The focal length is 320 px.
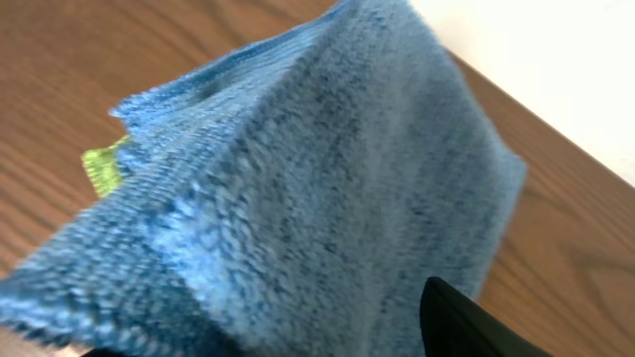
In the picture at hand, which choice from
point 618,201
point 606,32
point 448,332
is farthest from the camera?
point 618,201

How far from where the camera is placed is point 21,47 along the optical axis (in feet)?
0.70

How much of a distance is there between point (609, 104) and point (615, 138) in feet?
0.13

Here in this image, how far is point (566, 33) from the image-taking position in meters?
0.26

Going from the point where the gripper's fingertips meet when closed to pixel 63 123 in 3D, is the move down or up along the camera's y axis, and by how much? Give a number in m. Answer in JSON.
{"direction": "up", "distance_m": 0.070}

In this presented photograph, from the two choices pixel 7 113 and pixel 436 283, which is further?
pixel 7 113

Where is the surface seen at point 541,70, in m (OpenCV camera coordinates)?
(0.198, -0.097, 0.286)

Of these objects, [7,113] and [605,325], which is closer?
[7,113]

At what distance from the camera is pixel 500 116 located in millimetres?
294

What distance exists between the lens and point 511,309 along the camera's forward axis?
0.25 metres

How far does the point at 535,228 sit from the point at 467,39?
0.18 meters

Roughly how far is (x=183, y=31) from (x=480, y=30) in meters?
0.25

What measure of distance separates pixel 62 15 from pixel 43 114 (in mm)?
75

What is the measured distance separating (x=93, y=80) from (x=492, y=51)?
32.5cm

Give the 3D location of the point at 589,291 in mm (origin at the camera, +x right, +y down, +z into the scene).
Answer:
(230, 96, 272)

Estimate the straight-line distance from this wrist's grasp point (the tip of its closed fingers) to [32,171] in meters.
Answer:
0.21

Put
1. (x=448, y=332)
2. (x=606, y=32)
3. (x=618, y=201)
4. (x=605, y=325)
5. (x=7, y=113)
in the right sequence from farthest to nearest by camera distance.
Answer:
1. (x=618, y=201)
2. (x=605, y=325)
3. (x=606, y=32)
4. (x=7, y=113)
5. (x=448, y=332)

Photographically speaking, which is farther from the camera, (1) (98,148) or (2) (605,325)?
(2) (605,325)

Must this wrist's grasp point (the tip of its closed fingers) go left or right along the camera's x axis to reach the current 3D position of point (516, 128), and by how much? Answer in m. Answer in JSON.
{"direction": "right", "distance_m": 0.181}

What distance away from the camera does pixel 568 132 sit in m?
0.32

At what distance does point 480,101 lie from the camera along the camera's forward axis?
0.29 meters

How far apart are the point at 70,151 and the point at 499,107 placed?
1.123 ft

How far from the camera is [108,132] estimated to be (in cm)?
21.3

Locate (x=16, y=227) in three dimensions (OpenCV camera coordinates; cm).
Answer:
(-18.2, 2.9, 19.1)

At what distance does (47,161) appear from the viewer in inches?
7.93

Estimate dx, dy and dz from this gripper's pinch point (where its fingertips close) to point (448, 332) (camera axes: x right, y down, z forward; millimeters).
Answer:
(31, 3, -19)

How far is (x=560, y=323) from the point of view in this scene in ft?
0.85
